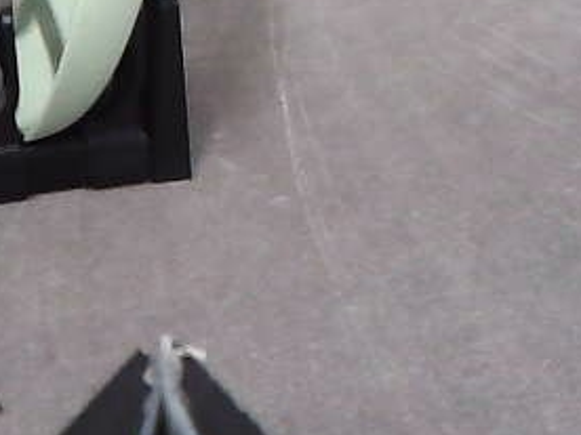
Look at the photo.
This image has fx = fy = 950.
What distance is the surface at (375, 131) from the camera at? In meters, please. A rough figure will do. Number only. 0.42
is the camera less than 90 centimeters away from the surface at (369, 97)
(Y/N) Y
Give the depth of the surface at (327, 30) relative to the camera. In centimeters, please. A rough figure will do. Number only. 50
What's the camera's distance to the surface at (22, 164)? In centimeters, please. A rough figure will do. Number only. 37
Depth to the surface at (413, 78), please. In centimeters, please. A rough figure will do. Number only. 46
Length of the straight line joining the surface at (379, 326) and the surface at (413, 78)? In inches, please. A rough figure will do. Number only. 7
